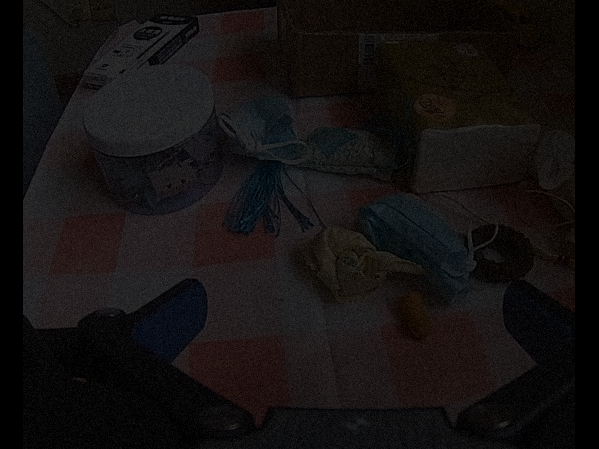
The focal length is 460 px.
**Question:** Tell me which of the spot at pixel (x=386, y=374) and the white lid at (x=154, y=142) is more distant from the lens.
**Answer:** the white lid at (x=154, y=142)

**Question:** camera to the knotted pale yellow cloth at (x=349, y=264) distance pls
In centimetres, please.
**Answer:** 26.0 cm

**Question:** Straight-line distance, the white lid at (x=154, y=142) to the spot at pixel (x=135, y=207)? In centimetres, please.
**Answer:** 6.5 cm

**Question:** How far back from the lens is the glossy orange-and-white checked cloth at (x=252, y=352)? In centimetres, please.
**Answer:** 24.9 cm

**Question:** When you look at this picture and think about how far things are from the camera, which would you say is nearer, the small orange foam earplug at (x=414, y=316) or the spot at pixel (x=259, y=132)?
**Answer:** the small orange foam earplug at (x=414, y=316)

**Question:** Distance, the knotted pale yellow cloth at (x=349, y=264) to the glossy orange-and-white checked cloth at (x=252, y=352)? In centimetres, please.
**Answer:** 7.5 cm

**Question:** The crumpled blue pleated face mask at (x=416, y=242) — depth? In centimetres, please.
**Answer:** 25.4 cm

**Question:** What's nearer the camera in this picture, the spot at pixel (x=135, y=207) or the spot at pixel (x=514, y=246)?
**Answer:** the spot at pixel (x=514, y=246)

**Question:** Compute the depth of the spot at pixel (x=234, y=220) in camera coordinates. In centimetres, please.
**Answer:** 31.7 cm

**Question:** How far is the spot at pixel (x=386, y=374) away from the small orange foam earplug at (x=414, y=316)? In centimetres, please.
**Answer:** 3.8 cm

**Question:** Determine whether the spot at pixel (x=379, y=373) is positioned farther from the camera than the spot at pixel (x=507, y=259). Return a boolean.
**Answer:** false

